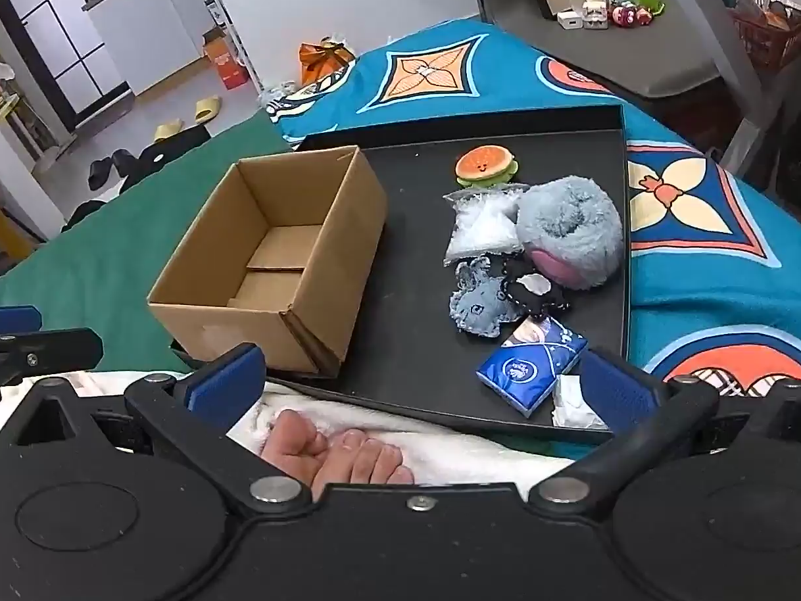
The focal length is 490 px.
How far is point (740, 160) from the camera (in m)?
0.702
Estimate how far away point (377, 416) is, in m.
0.352
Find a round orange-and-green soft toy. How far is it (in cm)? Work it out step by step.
Position in the image: (485, 165)
Edges: (455, 174), (515, 159)
Size in the image = √((515 − 455)² + (174 − 159)²) = 62 px
Real size ≈ 6.4 cm
Depth = focal length × real size / size in the image = 490 × 6.4 / 62 = 50.6 cm
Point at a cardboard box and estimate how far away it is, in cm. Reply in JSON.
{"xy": [273, 260], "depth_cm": 51.4}
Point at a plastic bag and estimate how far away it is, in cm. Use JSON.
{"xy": [485, 213], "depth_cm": 45.3}
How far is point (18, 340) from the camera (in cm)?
14.5
